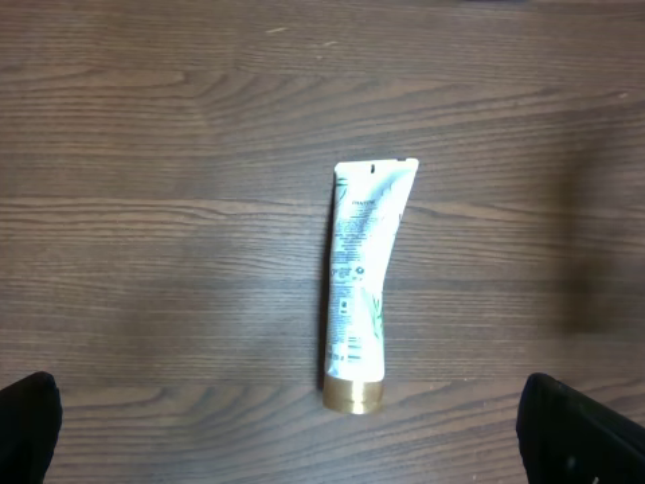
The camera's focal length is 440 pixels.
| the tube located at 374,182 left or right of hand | Right. |
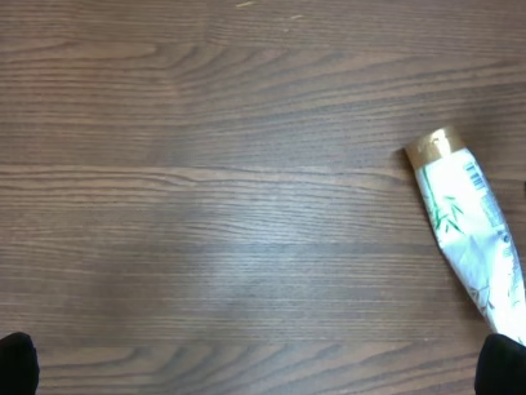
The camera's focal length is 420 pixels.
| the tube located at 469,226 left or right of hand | Right. |
